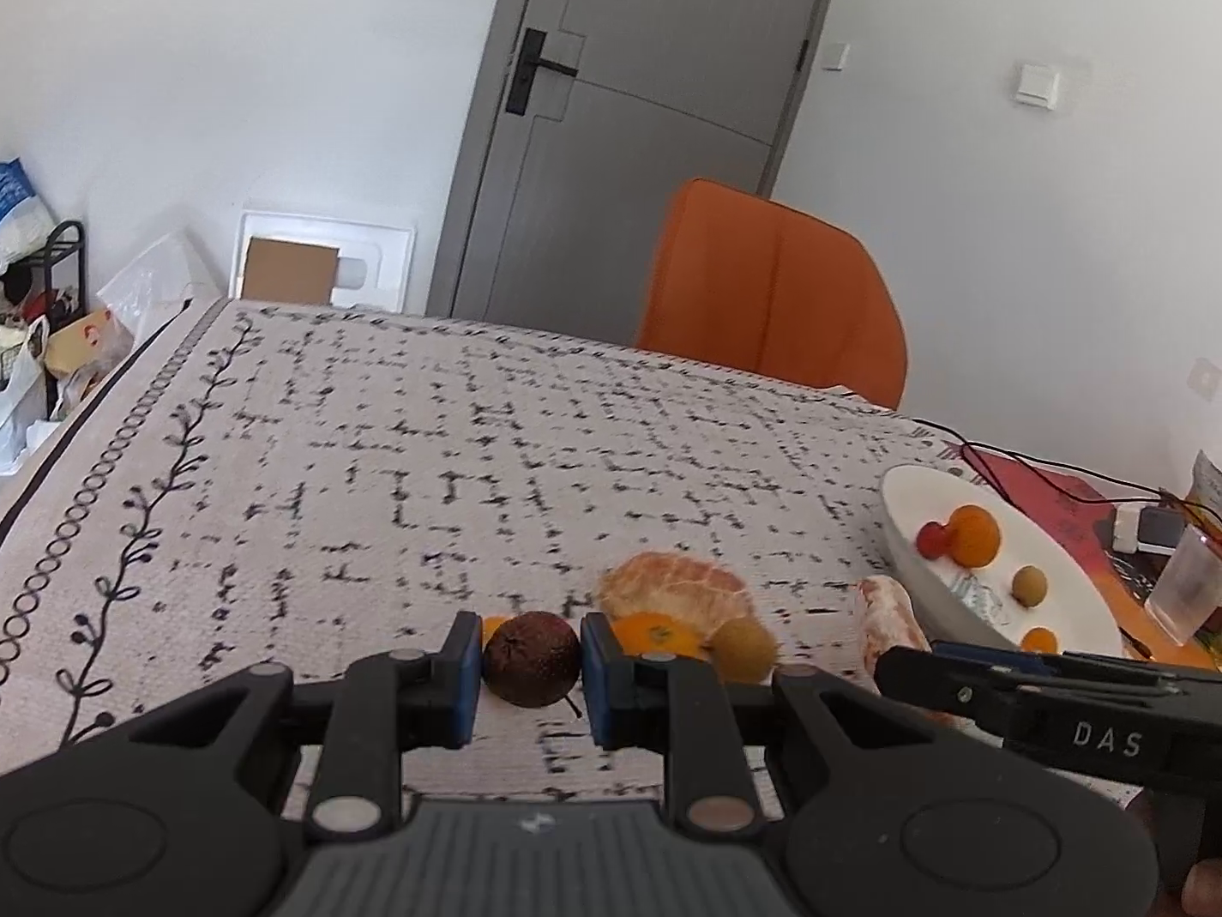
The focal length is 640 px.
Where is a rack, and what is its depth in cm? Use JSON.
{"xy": [67, 242], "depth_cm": 126.0}
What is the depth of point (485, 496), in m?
0.29
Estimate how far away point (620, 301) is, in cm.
172.7
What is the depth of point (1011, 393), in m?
0.88
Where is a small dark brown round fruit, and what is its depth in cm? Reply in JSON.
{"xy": [533, 653], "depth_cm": 13.1}
